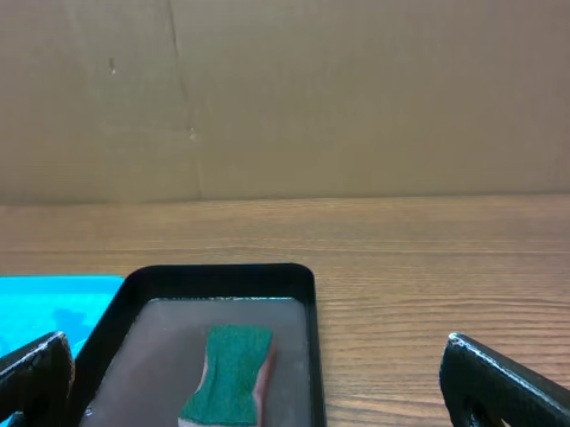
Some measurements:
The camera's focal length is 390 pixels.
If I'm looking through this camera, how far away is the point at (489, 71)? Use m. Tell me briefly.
0.528 m, roughly.
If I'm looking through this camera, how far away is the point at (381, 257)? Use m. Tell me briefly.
0.468 m, roughly.
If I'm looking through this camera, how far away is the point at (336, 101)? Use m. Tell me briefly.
0.554 m, roughly.
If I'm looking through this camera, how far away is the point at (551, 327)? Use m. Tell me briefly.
0.356 m, roughly.
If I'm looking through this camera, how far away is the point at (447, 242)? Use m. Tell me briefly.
0.493 m, roughly.
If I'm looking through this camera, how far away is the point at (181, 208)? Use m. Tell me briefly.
0.618 m, roughly.
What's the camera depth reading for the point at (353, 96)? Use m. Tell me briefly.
About 0.550 m.
